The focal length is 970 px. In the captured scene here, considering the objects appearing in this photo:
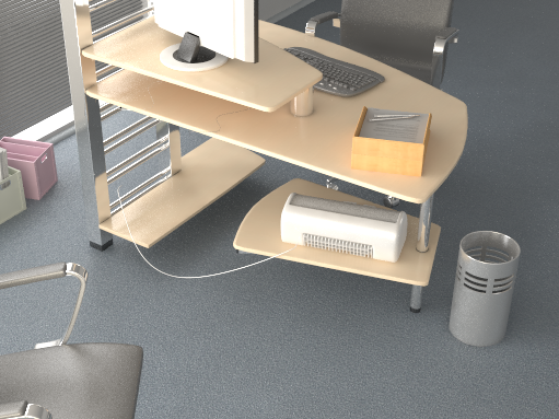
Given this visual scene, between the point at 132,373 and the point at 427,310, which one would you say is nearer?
the point at 132,373

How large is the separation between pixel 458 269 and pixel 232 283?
911mm

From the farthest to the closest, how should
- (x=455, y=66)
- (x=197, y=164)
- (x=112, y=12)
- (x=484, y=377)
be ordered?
1. (x=455, y=66)
2. (x=112, y=12)
3. (x=197, y=164)
4. (x=484, y=377)

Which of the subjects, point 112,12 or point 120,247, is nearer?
point 120,247

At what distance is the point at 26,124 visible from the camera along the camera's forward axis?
4727mm

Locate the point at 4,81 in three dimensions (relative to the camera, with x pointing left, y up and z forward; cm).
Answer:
(128, 60, 453)

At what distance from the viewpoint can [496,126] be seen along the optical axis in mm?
4998

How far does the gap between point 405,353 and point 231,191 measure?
1305 millimetres

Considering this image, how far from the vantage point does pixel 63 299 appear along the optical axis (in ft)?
12.3

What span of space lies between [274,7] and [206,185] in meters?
2.32

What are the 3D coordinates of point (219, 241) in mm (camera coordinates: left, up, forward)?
(254, -134, 4084)

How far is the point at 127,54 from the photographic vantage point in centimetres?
351

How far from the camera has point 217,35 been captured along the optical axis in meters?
3.35

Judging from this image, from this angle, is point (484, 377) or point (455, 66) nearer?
point (484, 377)

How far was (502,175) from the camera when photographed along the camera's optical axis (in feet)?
15.0

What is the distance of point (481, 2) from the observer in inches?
257

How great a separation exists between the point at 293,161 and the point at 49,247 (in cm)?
135

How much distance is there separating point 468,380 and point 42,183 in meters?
2.11

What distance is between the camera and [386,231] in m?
3.40

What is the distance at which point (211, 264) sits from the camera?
155 inches

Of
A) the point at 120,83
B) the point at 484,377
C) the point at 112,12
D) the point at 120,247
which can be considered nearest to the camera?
the point at 484,377

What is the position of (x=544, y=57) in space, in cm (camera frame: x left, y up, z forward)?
(-155, 89, 575)

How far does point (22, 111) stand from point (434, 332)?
7.58 feet
